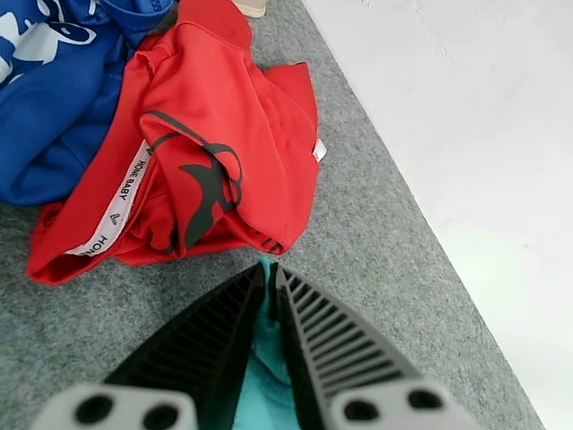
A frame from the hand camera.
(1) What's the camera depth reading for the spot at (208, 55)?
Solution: 19.6 centimeters
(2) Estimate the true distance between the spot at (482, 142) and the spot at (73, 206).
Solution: 31.9 centimeters
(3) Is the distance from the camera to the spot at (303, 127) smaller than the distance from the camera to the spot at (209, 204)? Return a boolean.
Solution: false
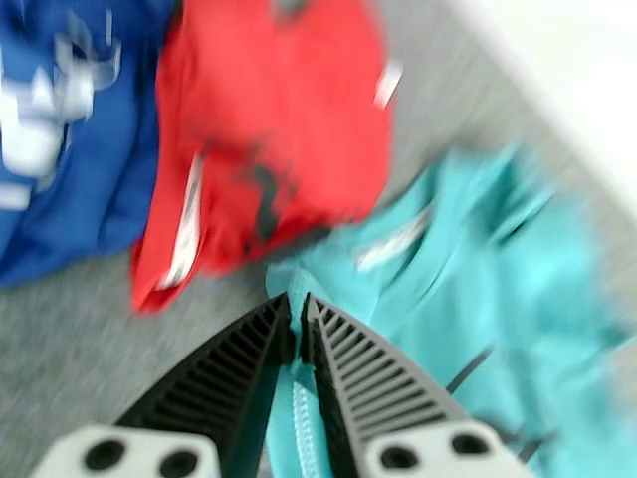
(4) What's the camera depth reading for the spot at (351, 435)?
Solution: 7.8 centimeters
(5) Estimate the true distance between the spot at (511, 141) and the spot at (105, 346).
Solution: 26.9 centimeters
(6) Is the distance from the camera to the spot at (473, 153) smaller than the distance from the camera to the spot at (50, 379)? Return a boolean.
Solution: false
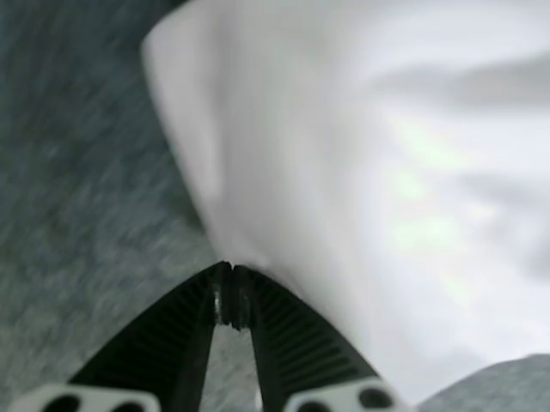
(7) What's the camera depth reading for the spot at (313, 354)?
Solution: 9.0 centimeters
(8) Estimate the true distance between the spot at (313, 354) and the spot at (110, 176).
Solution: 8.8 centimeters
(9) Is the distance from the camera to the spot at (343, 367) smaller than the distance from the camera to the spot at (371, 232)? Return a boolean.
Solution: true
